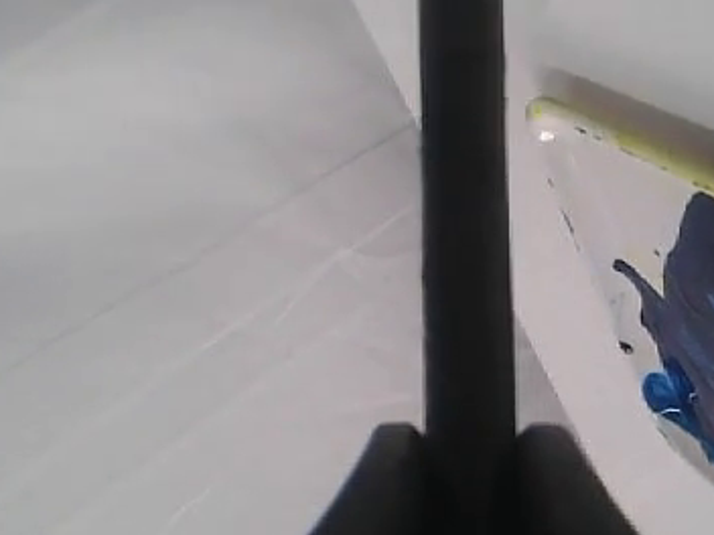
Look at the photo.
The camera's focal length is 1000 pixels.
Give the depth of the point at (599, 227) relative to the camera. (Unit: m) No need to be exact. 0.39
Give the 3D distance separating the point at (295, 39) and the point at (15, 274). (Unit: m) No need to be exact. 0.23
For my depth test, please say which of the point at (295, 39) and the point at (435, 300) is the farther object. point at (295, 39)
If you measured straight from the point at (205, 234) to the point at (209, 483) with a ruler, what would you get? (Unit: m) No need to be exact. 0.18
